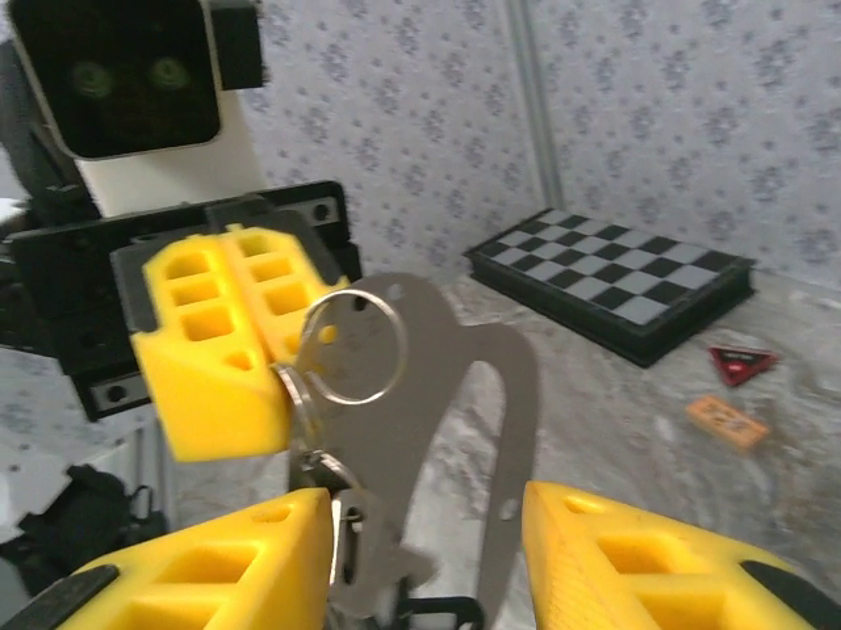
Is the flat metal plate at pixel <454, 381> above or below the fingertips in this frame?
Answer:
Above
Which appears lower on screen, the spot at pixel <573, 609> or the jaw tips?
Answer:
The spot at pixel <573, 609>
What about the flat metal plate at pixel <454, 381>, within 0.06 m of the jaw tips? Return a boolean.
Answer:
True
